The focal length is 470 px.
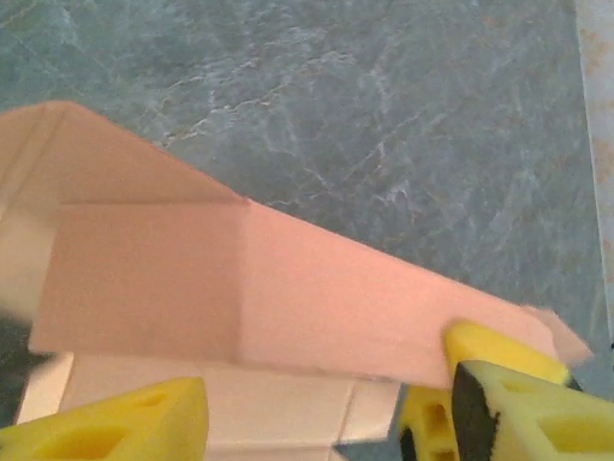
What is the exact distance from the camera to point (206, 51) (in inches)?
8.23

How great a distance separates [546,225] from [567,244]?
5.7 centimetres

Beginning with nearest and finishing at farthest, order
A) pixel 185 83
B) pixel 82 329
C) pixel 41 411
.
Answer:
pixel 82 329
pixel 41 411
pixel 185 83

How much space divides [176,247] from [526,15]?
0.434 meters

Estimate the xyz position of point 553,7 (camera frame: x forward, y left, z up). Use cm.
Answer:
(45.4, -24.8, 22.4)

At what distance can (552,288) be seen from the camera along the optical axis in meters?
0.451

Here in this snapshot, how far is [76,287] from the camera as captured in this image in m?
0.110

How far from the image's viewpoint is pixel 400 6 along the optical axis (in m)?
0.298

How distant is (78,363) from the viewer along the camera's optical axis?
0.174 m

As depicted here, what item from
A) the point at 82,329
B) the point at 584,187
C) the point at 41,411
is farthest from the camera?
the point at 584,187

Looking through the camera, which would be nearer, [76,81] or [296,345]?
[296,345]

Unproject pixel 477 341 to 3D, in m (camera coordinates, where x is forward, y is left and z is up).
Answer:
(0.150, -0.054, -0.035)

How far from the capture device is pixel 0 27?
0.159 meters

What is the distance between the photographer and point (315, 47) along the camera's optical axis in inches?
9.88

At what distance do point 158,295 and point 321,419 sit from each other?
0.529 feet

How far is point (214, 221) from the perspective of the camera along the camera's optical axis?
0.362 ft

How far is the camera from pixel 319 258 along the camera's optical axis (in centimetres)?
12.5

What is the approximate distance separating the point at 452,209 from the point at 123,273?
27.2 cm

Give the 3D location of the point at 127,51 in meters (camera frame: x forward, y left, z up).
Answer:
(0.187, 0.071, 0.072)

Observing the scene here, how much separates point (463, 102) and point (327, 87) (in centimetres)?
14.0

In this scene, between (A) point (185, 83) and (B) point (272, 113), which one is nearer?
(A) point (185, 83)

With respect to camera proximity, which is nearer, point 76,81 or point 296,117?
point 76,81

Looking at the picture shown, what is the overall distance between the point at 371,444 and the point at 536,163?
0.971 feet
